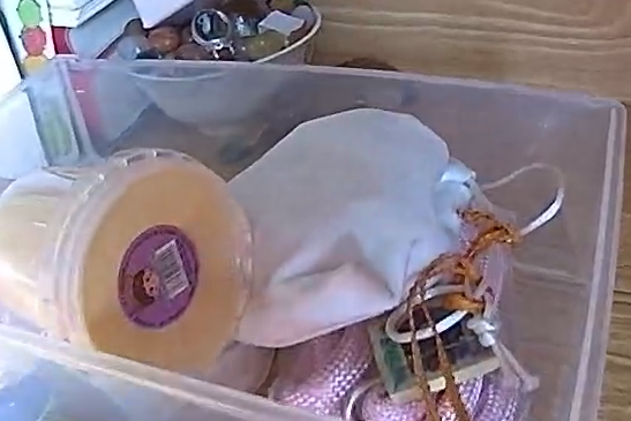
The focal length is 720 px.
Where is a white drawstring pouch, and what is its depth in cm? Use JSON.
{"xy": [357, 202], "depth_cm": 19.2}
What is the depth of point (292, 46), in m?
0.34
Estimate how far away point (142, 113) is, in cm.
31.7
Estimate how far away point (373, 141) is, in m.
0.21
